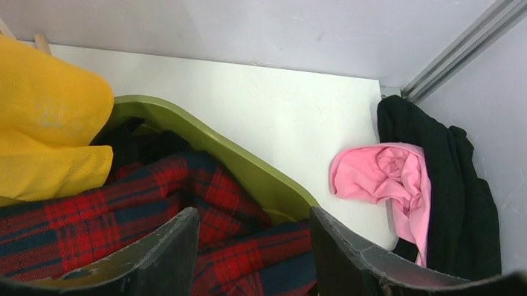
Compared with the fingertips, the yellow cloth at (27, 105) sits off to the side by 13.5 cm left.
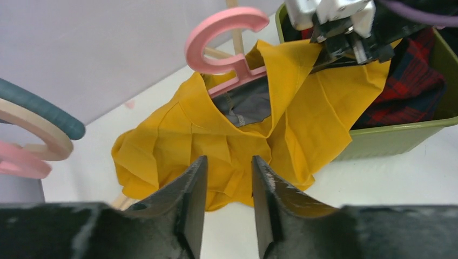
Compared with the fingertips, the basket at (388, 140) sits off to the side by 27.1 cm right.
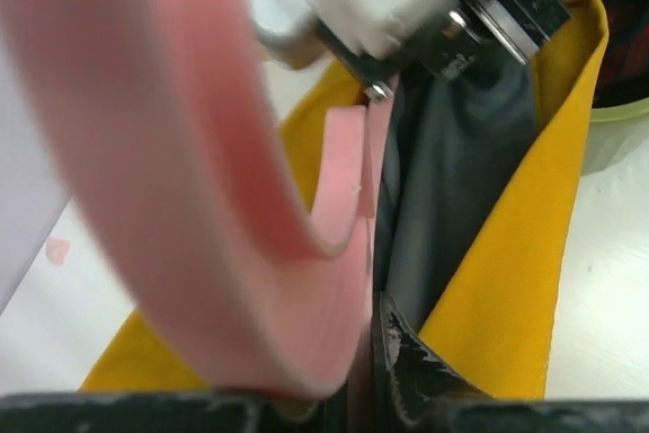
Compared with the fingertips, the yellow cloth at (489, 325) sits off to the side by 3.7 cm right.
